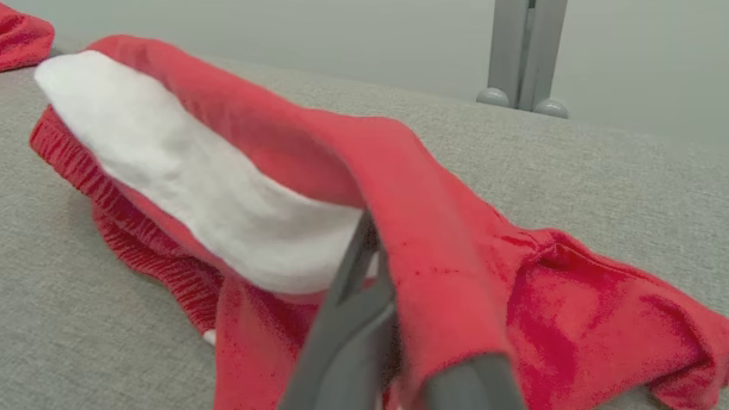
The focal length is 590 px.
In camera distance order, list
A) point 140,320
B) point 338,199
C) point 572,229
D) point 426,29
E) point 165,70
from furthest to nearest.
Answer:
point 426,29, point 572,229, point 140,320, point 165,70, point 338,199

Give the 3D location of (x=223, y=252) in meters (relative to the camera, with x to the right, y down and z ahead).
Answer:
(-0.037, 0.012, 0.160)

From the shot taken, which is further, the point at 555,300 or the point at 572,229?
the point at 572,229

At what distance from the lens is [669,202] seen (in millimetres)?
299

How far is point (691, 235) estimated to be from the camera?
0.276m

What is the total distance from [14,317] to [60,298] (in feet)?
0.059

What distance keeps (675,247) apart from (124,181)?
235 mm

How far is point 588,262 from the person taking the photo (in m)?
0.224

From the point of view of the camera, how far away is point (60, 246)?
278mm

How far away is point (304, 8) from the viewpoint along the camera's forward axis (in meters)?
0.728

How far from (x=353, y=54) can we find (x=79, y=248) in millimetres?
524

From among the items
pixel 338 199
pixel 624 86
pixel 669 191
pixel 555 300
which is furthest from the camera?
pixel 624 86

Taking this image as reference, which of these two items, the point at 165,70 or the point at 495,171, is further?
the point at 495,171

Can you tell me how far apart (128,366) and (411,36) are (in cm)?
55.8

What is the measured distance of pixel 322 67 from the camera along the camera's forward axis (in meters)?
0.769

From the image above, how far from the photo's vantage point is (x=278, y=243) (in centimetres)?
14.6

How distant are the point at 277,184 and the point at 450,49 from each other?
58.6cm

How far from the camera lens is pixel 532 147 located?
0.348m

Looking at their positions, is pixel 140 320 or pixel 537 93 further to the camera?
pixel 537 93

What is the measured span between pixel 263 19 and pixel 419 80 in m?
0.223

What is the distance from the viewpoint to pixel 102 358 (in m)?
0.228

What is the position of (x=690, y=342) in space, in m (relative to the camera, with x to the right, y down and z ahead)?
(0.107, 0.045, 0.193)

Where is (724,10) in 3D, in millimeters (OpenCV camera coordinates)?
(353, -191, 552)
